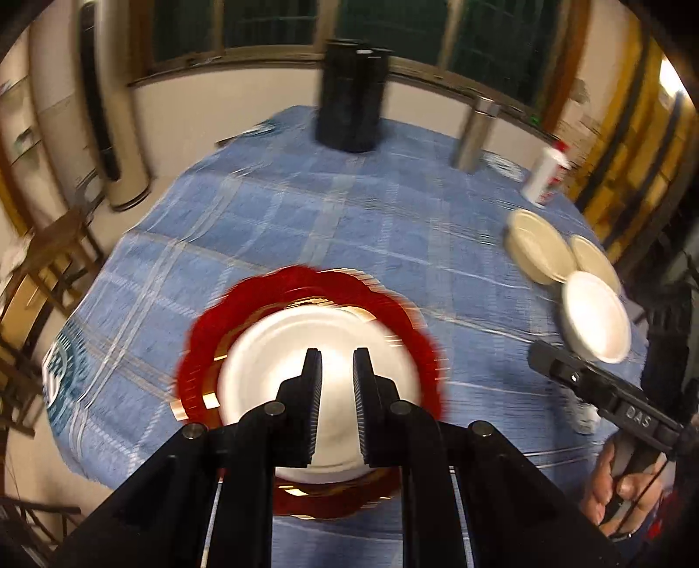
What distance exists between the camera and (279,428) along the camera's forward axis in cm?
7.1

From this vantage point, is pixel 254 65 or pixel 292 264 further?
pixel 254 65

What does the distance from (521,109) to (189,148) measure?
212.6 cm

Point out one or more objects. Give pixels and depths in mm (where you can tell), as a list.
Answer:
- white bowl (596, 315)
- steel flask (474, 136): 466 mm
- white plate (271, 363): 193 mm
- black cylinder (352, 96): 406 mm
- blue checked tablecloth (350, 236): 340 mm
- wooden chair (53, 254)

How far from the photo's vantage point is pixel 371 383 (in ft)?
0.303

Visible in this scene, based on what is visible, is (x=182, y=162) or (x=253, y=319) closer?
(x=253, y=319)

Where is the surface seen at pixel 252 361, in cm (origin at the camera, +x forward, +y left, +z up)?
(18.6, 6.1, -5.4)

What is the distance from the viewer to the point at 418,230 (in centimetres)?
36.0

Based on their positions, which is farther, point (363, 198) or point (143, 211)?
point (143, 211)

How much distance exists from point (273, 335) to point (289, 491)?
117mm

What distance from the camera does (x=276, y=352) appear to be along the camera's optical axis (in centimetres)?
19.7

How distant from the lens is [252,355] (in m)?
0.187

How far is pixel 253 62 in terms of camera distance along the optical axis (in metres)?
1.037

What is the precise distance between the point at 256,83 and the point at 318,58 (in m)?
0.377

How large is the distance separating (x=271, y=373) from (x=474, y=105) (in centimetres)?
60.9

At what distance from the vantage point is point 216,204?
0.347 meters

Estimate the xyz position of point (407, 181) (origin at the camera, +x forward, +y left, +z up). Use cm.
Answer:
(44.9, -12.9, 19.1)

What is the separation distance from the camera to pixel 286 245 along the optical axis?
32.1 centimetres
